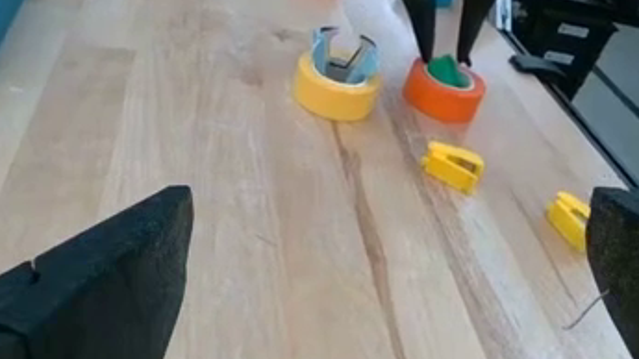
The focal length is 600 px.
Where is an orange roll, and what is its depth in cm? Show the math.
Pixel: (445, 102)
Endpoints: (408, 75), (479, 106)
Apparent span = sqrt((479 - 408)^2 + (106 - 75)^2) = 77 px
Physical span ≈ 6.1 cm
Depth = focal length * physical span / apparent span = 600 * 6.1 / 77 = 47.5 cm
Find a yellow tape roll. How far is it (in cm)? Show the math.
Pixel: (343, 102)
Endpoints: (295, 78), (374, 103)
Apparent span = sqrt((374 - 295)^2 + (103 - 78)^2) = 83 px
Physical span ≈ 6.0 cm
Depth = focal length * physical span / apparent span = 600 * 6.0 / 83 = 43.4 cm
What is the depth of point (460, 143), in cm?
44.7
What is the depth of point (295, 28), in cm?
53.9
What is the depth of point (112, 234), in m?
0.08
